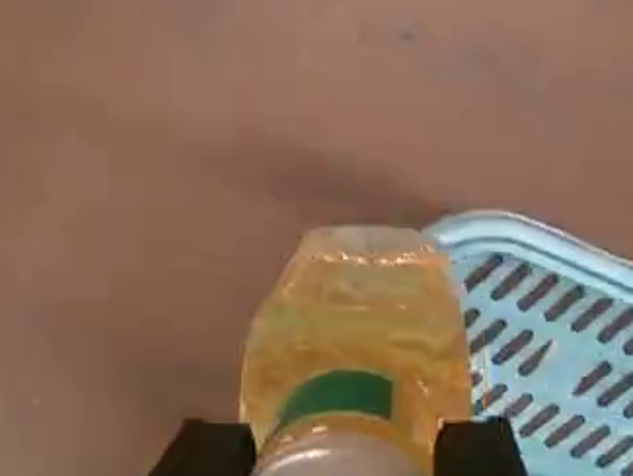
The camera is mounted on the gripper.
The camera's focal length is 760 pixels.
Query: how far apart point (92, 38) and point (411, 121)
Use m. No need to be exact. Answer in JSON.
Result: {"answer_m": 0.24}
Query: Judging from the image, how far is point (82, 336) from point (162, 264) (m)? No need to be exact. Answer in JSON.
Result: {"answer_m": 0.09}
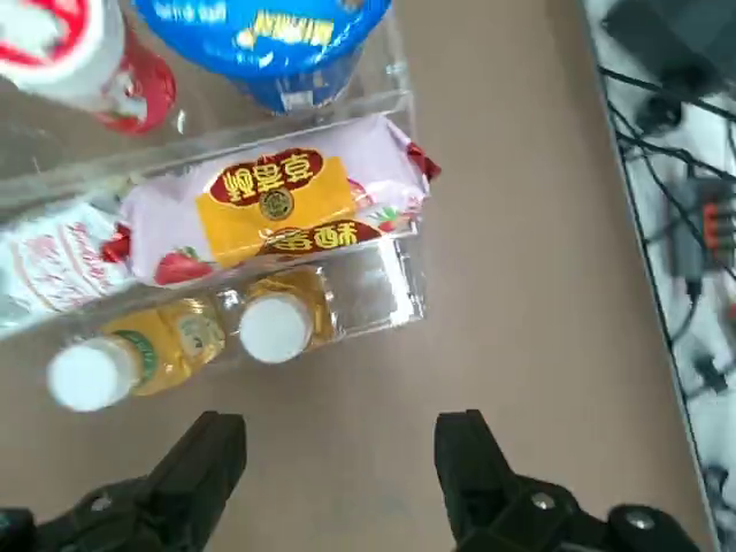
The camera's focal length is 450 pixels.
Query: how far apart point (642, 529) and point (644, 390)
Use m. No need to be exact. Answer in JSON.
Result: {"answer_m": 0.43}
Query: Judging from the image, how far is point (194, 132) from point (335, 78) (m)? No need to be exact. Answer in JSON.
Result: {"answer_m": 0.25}
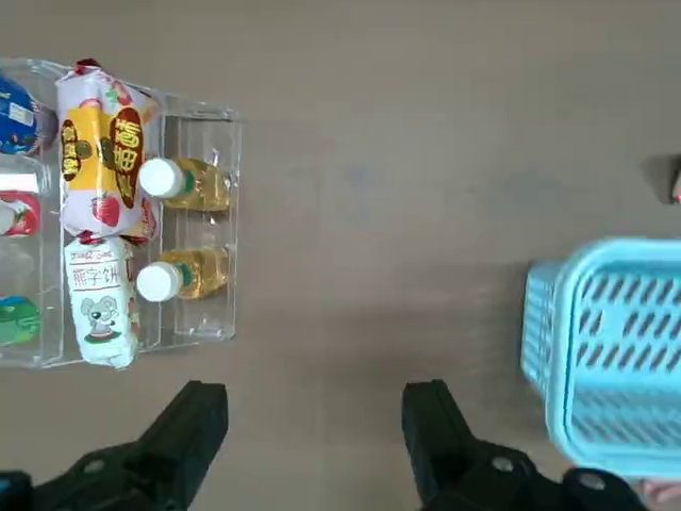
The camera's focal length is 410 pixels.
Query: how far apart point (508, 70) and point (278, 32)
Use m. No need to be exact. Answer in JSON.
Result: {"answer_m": 0.32}
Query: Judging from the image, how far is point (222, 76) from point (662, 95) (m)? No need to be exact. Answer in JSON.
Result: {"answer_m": 0.60}
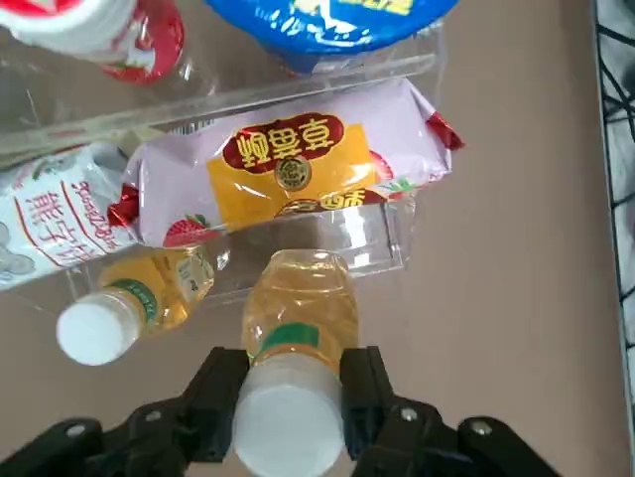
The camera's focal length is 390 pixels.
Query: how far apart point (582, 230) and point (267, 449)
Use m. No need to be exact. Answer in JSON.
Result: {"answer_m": 0.41}
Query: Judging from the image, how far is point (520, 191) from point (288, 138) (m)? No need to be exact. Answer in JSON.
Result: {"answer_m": 0.29}
